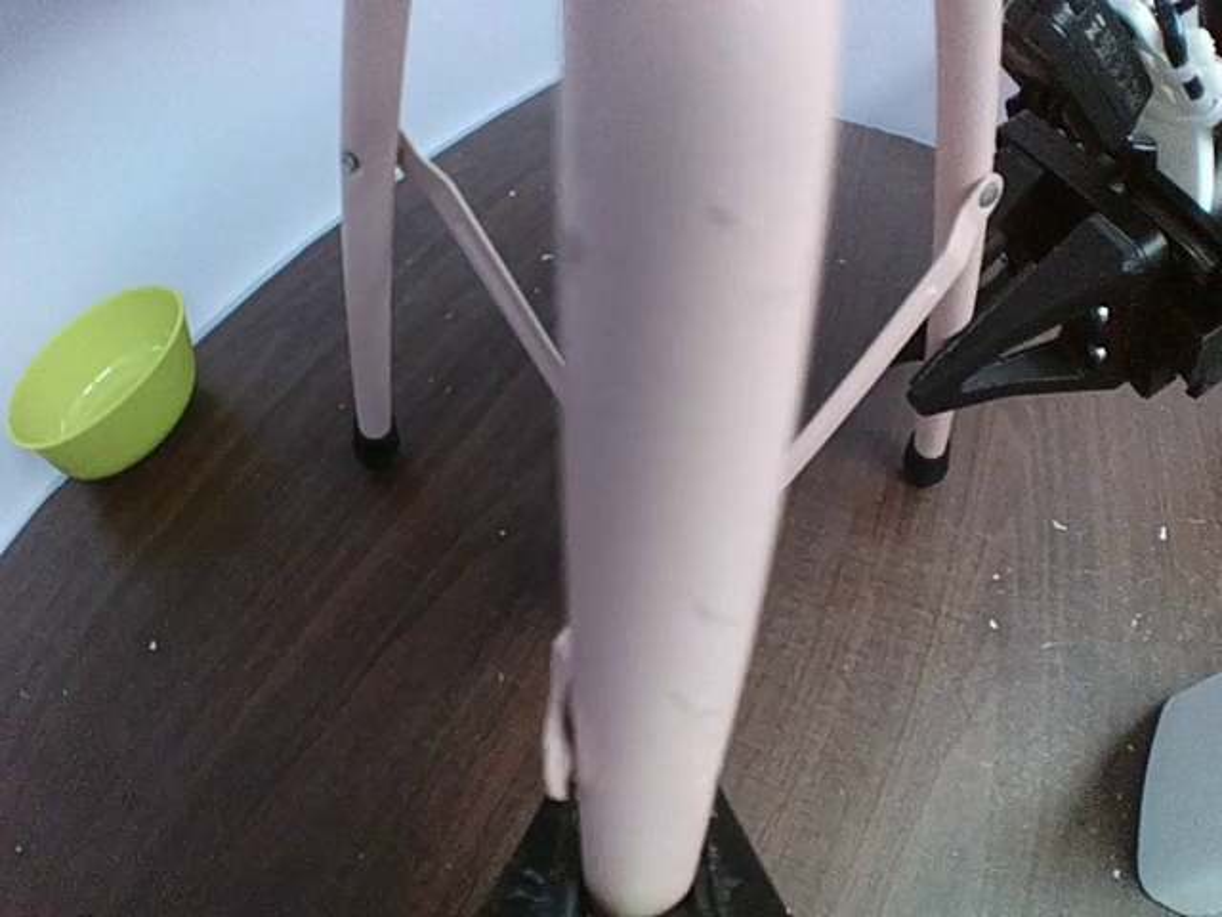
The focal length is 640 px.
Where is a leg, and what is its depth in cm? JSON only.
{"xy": [375, 39], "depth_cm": 12.6}
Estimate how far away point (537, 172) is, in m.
0.42
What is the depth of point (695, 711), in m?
0.05
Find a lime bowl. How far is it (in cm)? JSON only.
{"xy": [100, 421], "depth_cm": 20.9}
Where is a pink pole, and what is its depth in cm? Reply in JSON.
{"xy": [697, 128], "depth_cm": 3.1}
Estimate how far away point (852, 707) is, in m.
0.20
